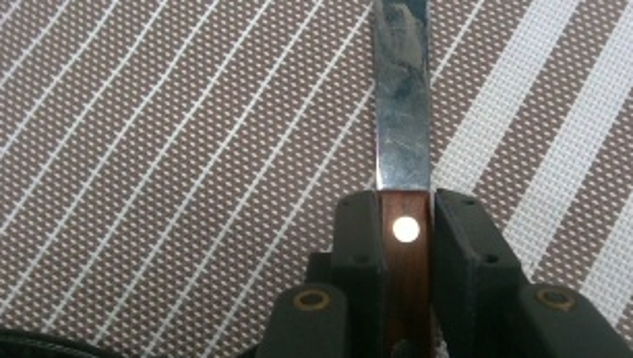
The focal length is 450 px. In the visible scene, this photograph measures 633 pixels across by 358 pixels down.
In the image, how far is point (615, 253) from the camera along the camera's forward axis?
0.102 m

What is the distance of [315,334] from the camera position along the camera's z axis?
6.1 centimetres

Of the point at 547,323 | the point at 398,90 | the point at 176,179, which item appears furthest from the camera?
the point at 176,179

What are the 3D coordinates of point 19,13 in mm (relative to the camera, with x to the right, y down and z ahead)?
(-84, -47, 139)

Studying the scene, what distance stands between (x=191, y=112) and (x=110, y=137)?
0.073 ft

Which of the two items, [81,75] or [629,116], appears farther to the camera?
[81,75]

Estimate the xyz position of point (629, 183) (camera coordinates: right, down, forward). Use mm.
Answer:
(79, 1, 105)

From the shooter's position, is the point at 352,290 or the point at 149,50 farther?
the point at 149,50

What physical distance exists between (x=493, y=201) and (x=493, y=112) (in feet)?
0.078

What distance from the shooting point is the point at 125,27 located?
13.4 centimetres

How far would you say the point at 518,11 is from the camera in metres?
0.120

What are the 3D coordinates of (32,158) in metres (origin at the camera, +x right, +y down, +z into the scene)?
(-0.075, -0.005, 0.128)

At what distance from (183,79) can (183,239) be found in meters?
0.044

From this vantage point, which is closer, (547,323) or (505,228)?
(547,323)

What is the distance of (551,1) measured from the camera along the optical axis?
0.119 m

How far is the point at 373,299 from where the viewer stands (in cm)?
7.1

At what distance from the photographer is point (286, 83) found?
12.3cm

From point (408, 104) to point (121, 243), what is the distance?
80 millimetres

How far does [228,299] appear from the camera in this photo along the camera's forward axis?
112 mm

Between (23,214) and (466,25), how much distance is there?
0.128 m

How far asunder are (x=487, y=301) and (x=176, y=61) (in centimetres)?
10.3

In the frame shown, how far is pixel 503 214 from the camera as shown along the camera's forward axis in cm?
10.8

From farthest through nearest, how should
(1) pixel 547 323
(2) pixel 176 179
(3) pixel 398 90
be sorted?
(2) pixel 176 179 > (3) pixel 398 90 > (1) pixel 547 323
